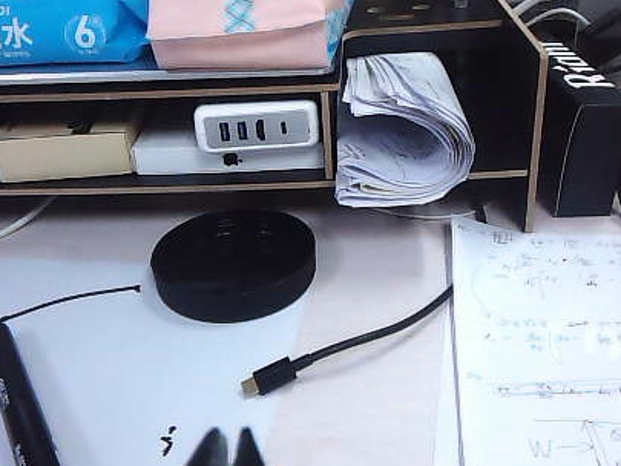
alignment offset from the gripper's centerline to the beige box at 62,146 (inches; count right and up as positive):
[-6.0, -5.7]
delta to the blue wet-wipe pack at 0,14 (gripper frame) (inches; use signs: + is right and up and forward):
[-7.0, -2.4, +13.5]
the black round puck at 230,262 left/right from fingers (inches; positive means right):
-1.5
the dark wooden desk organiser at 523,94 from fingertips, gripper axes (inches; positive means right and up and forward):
[+5.6, -4.4, +13.5]
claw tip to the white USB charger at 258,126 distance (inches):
13.5
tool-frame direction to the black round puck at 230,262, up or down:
down
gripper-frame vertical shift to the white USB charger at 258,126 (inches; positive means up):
-4.8
